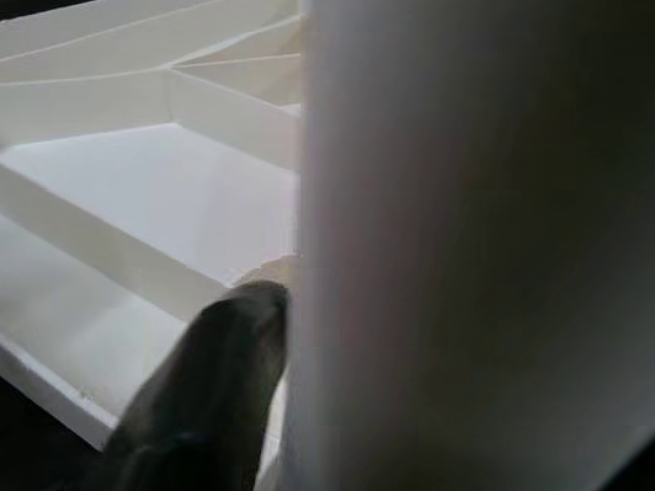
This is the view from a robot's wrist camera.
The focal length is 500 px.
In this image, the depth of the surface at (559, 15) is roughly five centimetres.
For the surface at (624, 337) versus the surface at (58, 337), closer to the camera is the surface at (624, 337).
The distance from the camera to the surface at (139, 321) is sixteen centimetres.
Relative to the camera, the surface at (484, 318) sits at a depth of six centimetres.
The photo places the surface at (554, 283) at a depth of six centimetres.
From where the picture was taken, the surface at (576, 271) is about six centimetres away.
